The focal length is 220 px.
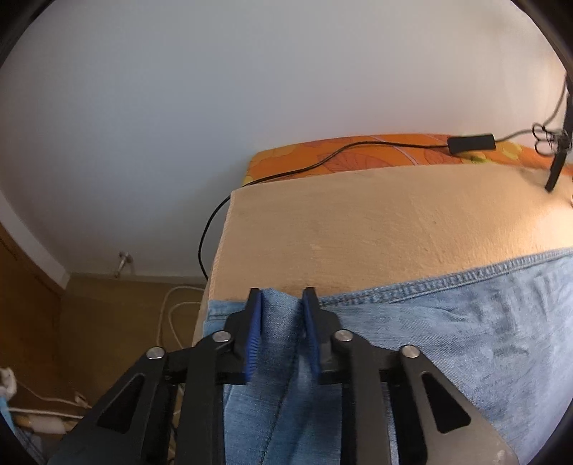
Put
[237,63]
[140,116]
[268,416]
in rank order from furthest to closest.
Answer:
1. [140,116]
2. [237,63]
3. [268,416]

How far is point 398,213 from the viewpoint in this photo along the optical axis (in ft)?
0.513

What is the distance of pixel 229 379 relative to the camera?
0.207ft

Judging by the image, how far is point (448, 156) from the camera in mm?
192

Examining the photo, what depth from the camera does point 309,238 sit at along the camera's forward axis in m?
0.161

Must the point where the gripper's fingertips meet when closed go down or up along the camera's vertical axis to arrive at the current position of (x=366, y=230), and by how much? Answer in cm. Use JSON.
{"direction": "up", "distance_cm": 4.1}

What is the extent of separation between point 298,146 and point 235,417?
28.7 cm

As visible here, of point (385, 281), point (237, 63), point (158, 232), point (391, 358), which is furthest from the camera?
point (158, 232)

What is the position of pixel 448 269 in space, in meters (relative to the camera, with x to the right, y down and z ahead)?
(0.111, 0.021, 0.115)

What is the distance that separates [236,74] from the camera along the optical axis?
20.4 centimetres

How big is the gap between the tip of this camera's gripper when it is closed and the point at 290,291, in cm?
0.8

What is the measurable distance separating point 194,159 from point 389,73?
0.298 m

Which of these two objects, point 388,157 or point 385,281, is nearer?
point 385,281

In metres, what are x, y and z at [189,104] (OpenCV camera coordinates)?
(-0.121, -0.176, 0.233)

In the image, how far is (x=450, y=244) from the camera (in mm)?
125

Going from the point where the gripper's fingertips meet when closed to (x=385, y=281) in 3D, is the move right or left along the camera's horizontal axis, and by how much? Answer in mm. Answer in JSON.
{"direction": "right", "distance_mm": 64}

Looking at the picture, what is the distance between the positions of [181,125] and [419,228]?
30.8 cm

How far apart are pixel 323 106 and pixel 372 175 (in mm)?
117

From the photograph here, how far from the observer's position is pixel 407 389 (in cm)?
4.9

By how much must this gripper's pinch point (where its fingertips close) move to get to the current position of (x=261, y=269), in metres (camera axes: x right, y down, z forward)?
(-0.014, -0.013, 0.022)

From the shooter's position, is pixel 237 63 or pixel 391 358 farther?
pixel 237 63

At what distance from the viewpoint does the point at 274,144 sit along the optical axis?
0.281m

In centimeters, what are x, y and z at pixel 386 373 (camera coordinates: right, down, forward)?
(3.7, 4.8, 6.1)

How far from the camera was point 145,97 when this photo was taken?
214 millimetres

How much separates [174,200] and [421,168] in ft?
1.283

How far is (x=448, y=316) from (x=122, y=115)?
43.2 centimetres
